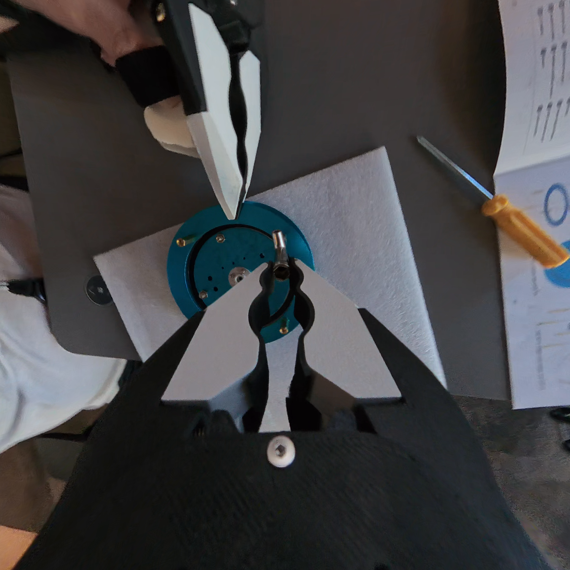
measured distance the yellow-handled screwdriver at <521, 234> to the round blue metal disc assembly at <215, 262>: 23.6 centimetres
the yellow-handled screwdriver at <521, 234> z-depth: 18.0 centimetres
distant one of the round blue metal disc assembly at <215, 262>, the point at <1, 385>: the point at <1, 385>
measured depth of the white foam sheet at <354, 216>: 20.2 centimetres
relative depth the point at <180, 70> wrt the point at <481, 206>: -7.7 centimetres
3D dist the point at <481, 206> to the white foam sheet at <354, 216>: 10.0 centimetres
